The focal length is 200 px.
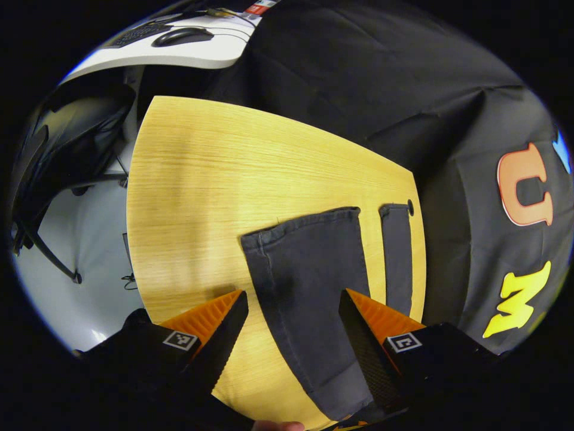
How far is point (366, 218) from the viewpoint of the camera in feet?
1.003

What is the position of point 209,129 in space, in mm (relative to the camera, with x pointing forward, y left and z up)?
(161, 78, 96)

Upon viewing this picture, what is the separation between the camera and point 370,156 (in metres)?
0.359

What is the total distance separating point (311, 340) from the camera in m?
0.187

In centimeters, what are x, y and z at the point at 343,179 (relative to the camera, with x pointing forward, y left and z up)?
(27.8, -8.5, 6.2)

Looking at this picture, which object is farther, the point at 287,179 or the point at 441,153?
the point at 441,153

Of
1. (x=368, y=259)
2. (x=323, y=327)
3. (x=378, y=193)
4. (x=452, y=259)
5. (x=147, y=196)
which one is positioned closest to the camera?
(x=147, y=196)

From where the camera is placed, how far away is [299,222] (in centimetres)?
20.8

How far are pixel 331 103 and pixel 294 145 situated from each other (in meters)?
0.571

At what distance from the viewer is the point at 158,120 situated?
12.9 centimetres

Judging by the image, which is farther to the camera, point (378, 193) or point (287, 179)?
point (378, 193)

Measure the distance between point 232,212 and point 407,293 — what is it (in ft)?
1.604

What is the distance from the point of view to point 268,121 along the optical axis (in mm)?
207

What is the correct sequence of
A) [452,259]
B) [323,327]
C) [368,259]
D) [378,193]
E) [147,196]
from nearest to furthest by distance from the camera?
[147,196]
[323,327]
[368,259]
[378,193]
[452,259]

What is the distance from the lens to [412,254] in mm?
443

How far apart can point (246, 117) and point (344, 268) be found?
25.1 cm

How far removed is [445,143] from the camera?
0.469 metres

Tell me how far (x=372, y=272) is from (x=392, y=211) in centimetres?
16.2

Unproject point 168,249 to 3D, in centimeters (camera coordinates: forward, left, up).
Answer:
(12.6, 9.2, -2.9)

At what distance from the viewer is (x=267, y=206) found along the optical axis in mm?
189

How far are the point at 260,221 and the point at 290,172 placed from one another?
77 millimetres

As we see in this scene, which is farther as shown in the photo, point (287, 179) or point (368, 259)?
point (368, 259)

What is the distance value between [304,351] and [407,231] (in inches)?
15.81
